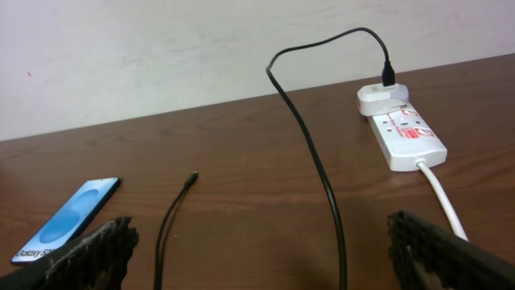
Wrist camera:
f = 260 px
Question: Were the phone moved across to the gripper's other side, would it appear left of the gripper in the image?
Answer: No

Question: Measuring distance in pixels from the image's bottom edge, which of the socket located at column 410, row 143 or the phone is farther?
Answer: The socket

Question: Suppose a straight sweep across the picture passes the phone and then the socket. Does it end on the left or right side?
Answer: Right

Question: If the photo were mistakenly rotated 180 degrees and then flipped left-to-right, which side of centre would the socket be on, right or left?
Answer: Right

